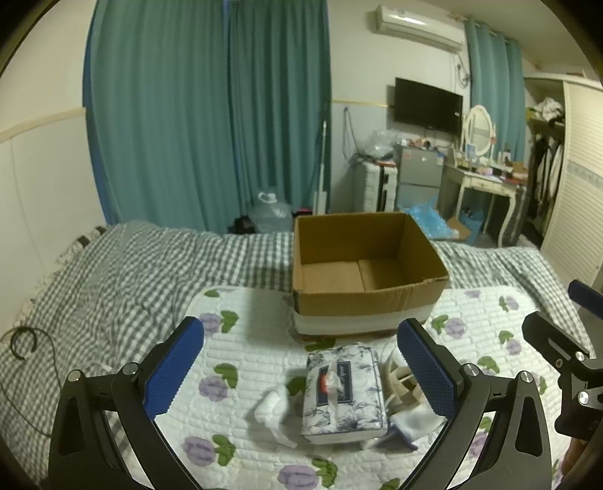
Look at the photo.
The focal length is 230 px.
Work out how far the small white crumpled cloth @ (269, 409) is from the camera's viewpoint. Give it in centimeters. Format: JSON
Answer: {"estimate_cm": 25.1}
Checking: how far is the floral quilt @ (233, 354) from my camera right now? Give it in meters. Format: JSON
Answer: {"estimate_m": 0.313}
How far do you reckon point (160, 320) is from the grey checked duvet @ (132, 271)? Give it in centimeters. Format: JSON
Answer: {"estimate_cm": 19.0}
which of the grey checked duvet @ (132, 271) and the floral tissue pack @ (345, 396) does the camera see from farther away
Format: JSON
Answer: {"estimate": "grey checked duvet"}
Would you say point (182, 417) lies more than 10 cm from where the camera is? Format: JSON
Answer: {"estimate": true}
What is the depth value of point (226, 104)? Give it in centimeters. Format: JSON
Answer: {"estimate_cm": 168.9}
